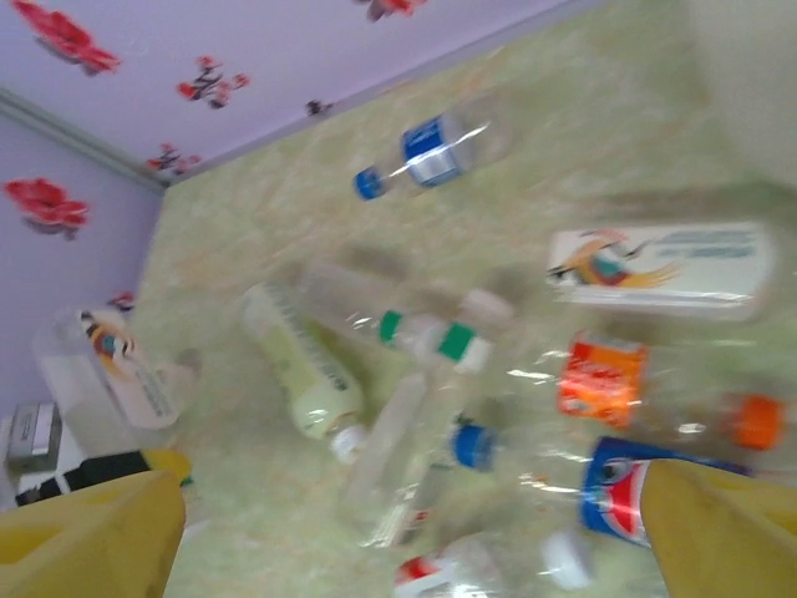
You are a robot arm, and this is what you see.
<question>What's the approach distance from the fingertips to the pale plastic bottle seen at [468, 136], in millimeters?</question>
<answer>394 mm</answer>
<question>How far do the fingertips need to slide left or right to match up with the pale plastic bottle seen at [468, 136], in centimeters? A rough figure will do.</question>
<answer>Right by 6 cm</answer>
